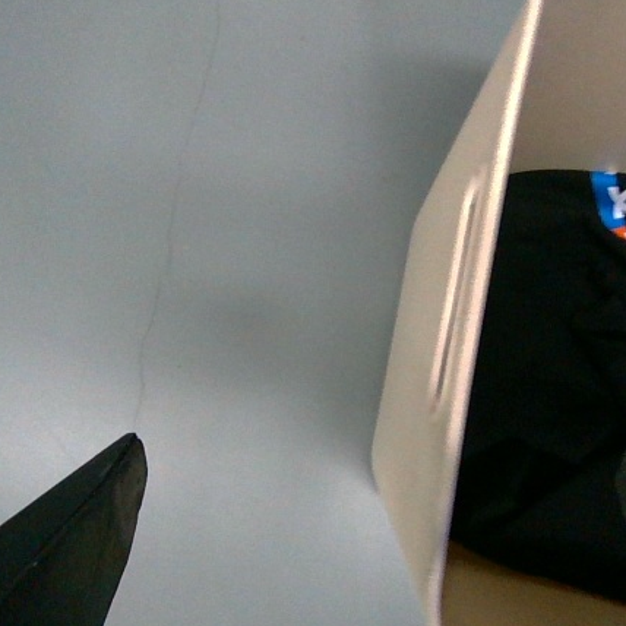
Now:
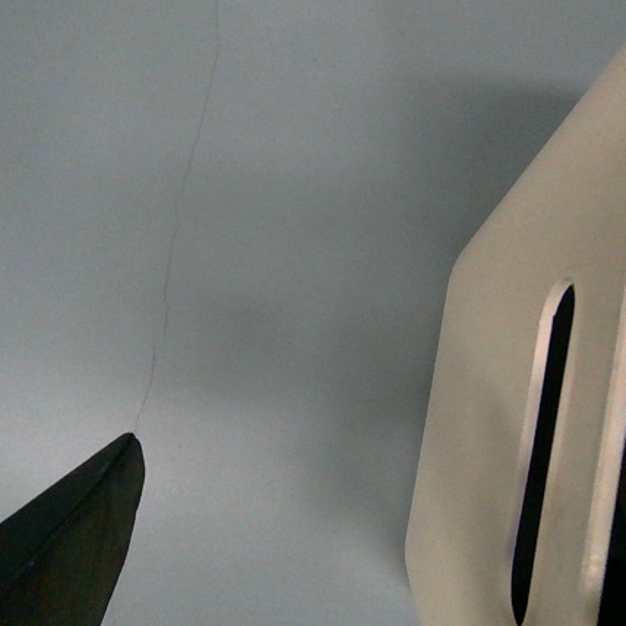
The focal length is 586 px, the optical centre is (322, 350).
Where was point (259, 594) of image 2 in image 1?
[248, 489]
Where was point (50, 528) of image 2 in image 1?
on the gripper
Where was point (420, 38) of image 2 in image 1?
[397, 25]
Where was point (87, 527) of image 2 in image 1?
on the gripper
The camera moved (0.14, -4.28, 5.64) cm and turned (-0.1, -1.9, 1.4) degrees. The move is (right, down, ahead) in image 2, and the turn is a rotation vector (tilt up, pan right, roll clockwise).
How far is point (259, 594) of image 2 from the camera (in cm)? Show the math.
Same point in image 1: (248, 489)
Lens distortion: small
With the camera's turn undone = (248, 489) rotated by (0.1, 1.9, -1.4) degrees = (271, 489)
Parallax in y = 489 - 594 = -105 px
Pixels from centre = 489 - 350 = 139 px
Depth = (focal length * move down - pixels from centre * move ahead) / parallax = (586 * (-4.28) - 139 * 5.64) / (-105) = (-2508.08 - 783.96) / (-105) = -3292.04 / (-105) = 31.4 cm
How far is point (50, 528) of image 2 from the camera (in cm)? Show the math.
Same point in image 1: it moves with the camera, so can't triangulate
Depth by eye: about 7.4 cm
